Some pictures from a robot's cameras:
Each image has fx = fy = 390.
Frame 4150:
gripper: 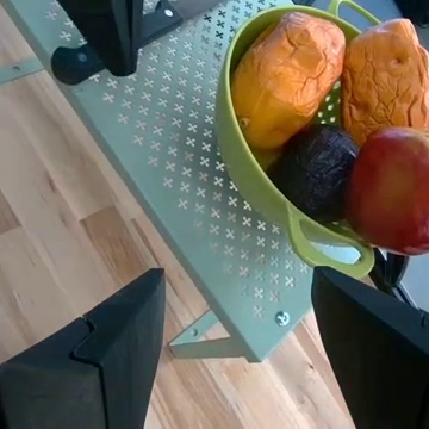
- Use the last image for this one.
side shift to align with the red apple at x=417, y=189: 7.9 cm to the right
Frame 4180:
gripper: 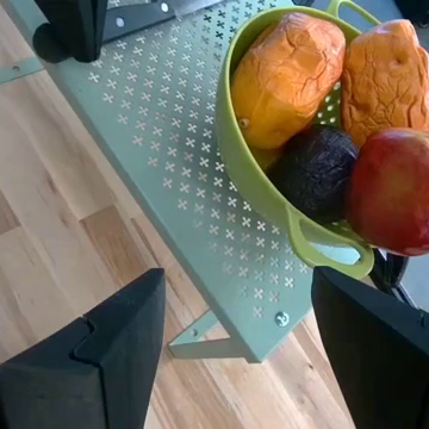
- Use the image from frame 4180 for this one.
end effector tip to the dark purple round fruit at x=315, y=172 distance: 11.7 cm
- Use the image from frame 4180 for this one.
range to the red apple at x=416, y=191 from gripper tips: 10.1 cm
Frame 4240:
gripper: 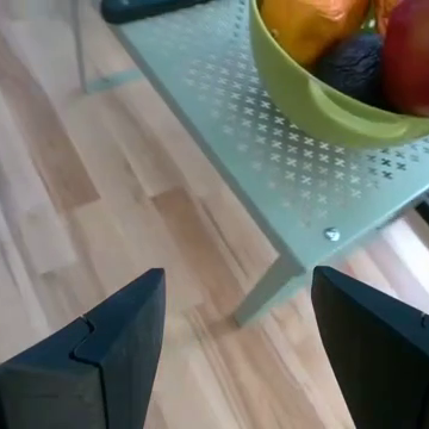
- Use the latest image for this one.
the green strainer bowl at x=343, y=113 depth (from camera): 19.2 cm
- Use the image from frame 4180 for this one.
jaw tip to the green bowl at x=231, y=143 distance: 10.1 cm
